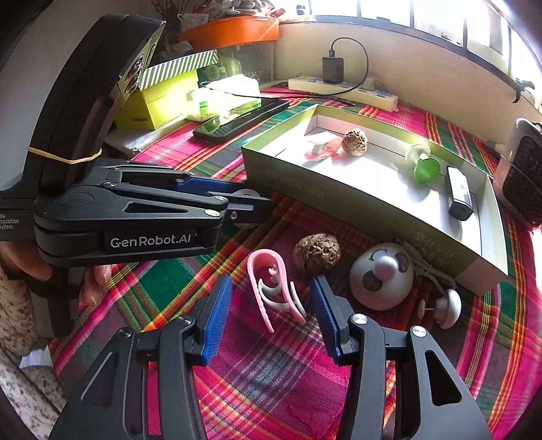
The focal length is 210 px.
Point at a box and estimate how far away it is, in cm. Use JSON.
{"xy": [159, 101], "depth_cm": 32.1}
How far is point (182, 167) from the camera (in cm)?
23.2
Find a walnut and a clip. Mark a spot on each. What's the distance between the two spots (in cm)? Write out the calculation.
Walnut: pixel (317, 253), depth ≈ 11.8 cm
Clip: pixel (260, 259), depth ≈ 12.4 cm
Gap across the image ≈ 3.3 cm
Depth gap = 12.4 - 11.8 = 0.6 cm
Straight-line distance = sqrt(gap across the image^2 + depth gap^2) = sqrt(3.3^2 + 0.6^2) = 3.4 cm
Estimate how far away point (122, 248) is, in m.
0.06
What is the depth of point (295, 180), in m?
0.16
